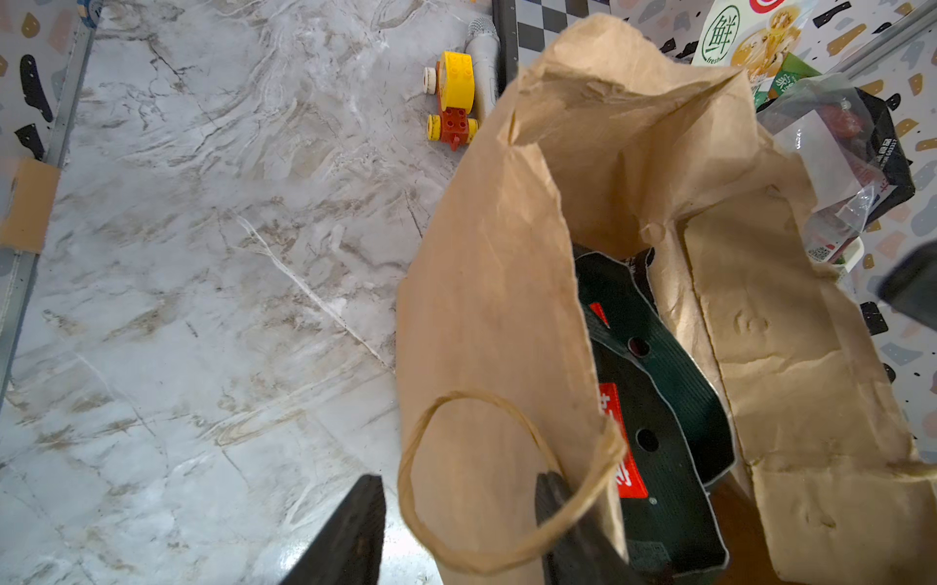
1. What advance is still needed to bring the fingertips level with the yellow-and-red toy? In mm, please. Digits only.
364
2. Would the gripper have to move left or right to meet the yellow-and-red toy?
left
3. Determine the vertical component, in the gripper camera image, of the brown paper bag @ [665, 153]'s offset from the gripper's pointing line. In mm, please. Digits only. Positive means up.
78
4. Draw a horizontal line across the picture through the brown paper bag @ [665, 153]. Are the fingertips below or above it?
below
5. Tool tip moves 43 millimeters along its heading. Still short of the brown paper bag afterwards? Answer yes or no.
yes
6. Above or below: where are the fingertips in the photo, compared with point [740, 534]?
above
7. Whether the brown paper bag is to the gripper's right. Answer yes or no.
yes
